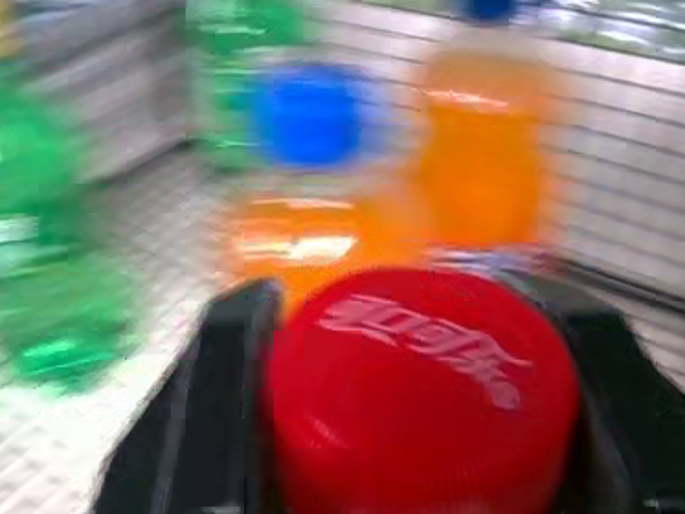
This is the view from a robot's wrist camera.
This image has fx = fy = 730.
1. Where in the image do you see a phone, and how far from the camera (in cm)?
I can't find the phone in this picture.
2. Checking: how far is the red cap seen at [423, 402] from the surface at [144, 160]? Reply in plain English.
I'd say 42.3 cm.
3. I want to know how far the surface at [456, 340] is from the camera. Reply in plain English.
Maybe 7.0 cm.
